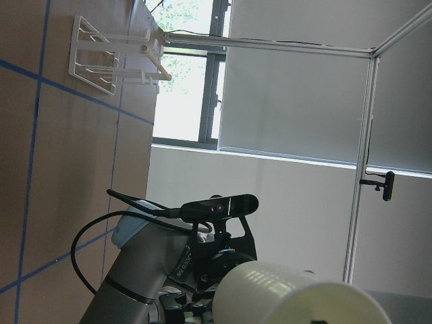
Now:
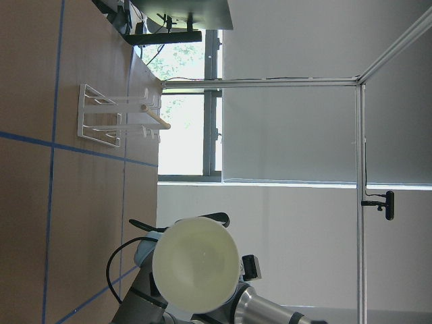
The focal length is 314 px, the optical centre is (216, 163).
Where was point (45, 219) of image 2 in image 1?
[27, 160]
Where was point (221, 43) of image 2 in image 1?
[229, 4]
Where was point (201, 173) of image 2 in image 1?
[196, 140]
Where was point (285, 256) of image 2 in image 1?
[273, 229]
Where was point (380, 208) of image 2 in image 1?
[378, 188]
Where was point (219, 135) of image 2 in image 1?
[219, 102]
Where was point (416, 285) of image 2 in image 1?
[397, 268]
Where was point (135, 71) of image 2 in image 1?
[137, 15]
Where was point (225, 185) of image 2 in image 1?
[220, 153]
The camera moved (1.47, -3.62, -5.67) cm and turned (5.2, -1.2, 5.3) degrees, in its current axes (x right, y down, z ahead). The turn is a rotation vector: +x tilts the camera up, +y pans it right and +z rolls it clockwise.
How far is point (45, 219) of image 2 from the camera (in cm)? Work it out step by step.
Match in image 1: (27, 160)
Lens distortion: small
Without the rotation = (27, 160) rotated by (-5.2, 1.2, -5.3) degrees = (37, 205)
Shift in y = 205 - 219 = -14 px
Pixels from centre = 205 - 163 = 42 px
Depth = (focal length · move down - pixels from centre · move ahead) / shift = (314 · (-3.62) - 42 · (-5.67)) / (-14) = (-1136.68 - (-238.14)) / (-14) = -898.54 / (-14) = 64.2 cm
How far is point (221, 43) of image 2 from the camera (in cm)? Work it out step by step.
Match in image 1: (229, 4)
Lens distortion: small
Without the rotation = (229, 4) rotated by (-5.2, 1.2, -5.3) degrees = (222, 37)
Shift in y = 37 - 43 = -6 px, too small to triangulate
Estimated depth ≈ 287.3 cm
